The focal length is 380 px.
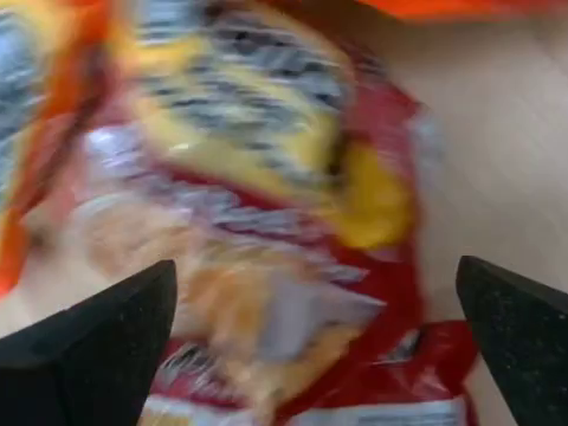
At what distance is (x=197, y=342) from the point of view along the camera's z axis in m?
0.128

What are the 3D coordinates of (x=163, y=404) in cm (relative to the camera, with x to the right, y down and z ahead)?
(-4.3, 6.9, 13.8)

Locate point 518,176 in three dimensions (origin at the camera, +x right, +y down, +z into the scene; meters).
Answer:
(0.073, -0.011, 0.118)

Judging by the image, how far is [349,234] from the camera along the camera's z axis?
113 millimetres

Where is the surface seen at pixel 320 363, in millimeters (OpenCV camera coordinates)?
(11, 47, 120)

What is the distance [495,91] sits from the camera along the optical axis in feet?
0.384

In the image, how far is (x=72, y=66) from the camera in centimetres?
12.8

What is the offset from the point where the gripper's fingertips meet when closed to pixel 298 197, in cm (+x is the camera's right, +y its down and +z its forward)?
(-0.6, -2.3, 0.1)

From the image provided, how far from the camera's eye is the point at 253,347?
0.398ft

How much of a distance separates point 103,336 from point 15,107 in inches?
4.22

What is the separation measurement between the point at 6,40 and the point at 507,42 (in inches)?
6.36

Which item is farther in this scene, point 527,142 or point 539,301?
point 527,142

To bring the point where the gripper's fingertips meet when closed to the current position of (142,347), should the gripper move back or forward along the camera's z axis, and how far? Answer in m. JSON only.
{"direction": "back", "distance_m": 0.025}

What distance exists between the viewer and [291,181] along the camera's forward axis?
0.110 meters

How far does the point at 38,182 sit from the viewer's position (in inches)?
5.81

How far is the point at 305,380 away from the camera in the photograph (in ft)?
0.397

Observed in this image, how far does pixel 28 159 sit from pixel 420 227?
0.142 meters

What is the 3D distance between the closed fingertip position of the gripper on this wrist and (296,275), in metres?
0.009

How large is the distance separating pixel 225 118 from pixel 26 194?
0.305 ft

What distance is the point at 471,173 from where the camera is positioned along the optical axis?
122 millimetres

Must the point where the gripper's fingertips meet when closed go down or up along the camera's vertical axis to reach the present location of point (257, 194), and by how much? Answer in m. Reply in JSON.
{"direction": "up", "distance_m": 0.024}

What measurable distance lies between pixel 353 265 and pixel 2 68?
5.36 inches

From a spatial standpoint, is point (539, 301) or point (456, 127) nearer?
point (539, 301)

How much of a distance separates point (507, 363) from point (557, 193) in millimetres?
58
